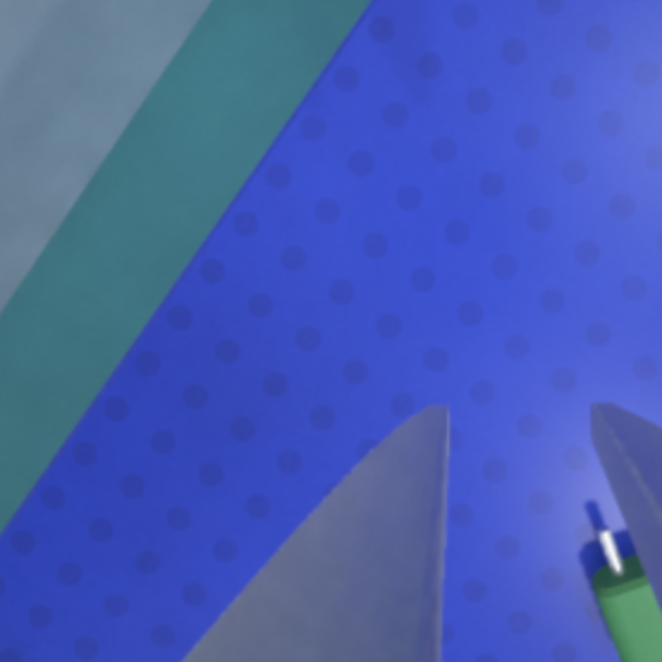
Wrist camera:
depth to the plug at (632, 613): 209mm
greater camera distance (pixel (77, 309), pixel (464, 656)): Pixel (77, 309)
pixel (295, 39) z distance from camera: 799mm
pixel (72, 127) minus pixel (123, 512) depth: 521mm
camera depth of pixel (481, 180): 199mm
